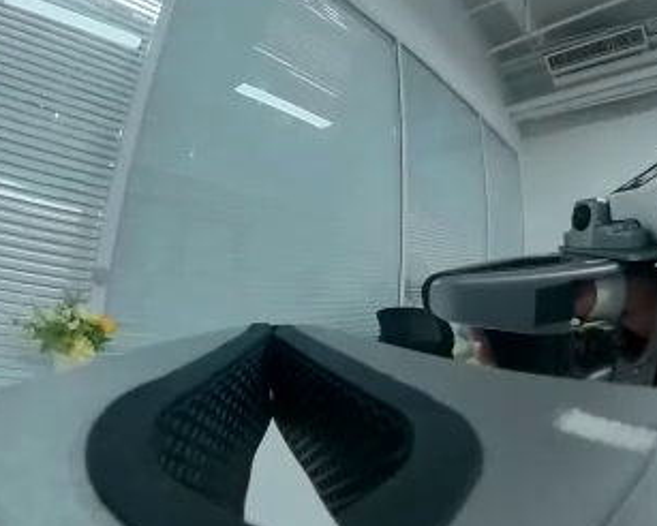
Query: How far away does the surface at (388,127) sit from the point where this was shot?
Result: approximately 129.9 cm
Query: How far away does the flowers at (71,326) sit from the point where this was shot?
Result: approximately 46.0 cm
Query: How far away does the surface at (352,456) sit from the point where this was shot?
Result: approximately 8.4 cm
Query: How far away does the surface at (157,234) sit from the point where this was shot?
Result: approximately 66.6 cm
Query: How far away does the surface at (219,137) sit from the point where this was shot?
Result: approximately 75.6 cm
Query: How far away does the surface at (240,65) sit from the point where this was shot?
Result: approximately 78.3 cm
